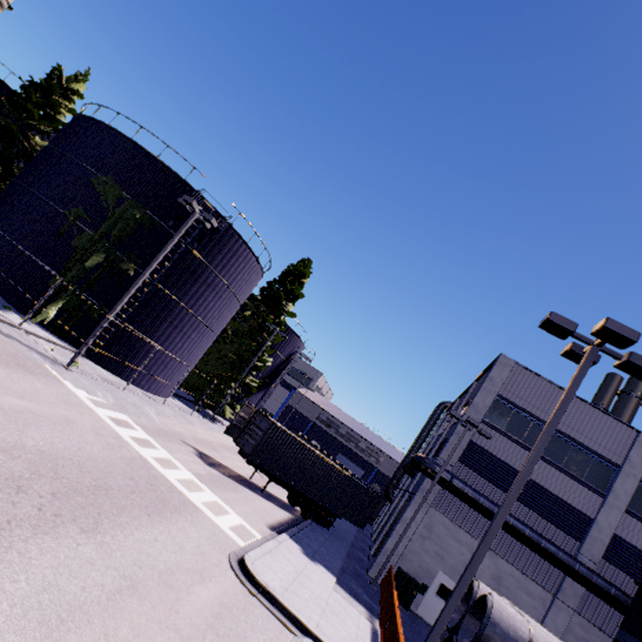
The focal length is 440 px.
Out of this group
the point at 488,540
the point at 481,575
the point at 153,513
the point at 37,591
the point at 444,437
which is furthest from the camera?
the point at 444,437

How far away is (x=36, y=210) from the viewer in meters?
25.1

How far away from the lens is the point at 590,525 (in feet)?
81.8

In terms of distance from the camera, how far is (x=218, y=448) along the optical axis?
97.0 feet

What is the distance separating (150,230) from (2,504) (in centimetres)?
2075

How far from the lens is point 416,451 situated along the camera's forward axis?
48841 millimetres

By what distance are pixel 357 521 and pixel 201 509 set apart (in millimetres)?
16529

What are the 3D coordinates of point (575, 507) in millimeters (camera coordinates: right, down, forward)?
(13599, 10050, 25362)

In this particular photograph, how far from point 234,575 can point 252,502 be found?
9881mm

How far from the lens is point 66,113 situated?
32.5 meters

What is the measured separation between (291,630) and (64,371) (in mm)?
14454

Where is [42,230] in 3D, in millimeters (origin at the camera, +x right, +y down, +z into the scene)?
(-16580, -5352, 24725)

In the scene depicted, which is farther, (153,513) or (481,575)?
(481,575)

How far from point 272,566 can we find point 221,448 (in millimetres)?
16403

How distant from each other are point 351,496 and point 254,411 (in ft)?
29.0

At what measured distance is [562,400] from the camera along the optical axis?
412 inches

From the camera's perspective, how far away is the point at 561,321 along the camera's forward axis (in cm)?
1077

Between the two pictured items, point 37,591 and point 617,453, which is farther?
point 617,453

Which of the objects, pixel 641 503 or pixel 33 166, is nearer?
pixel 641 503

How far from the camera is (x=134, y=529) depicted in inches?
431

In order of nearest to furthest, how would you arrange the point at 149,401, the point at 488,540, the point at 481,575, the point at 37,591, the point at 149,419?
the point at 37,591
the point at 488,540
the point at 149,419
the point at 481,575
the point at 149,401

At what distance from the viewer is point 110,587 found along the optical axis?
8262 mm

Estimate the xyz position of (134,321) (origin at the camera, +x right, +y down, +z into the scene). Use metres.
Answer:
(-11.71, 0.02, 26.62)
